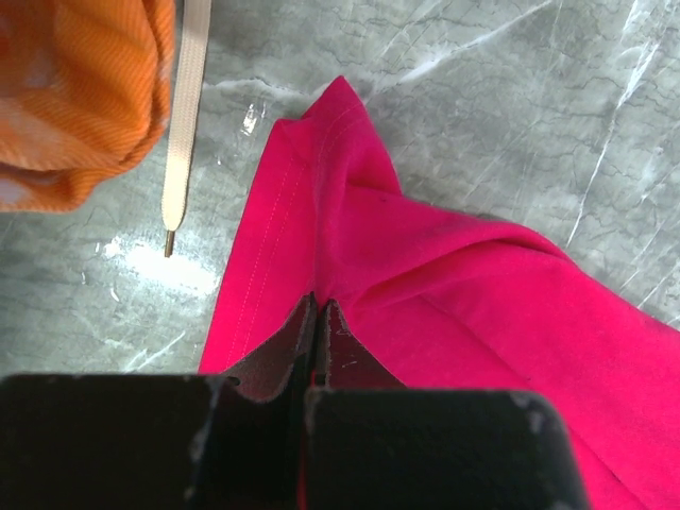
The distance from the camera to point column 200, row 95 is 180 mm.
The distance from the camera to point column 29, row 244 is 189 mm.
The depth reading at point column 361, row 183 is 193 mm.
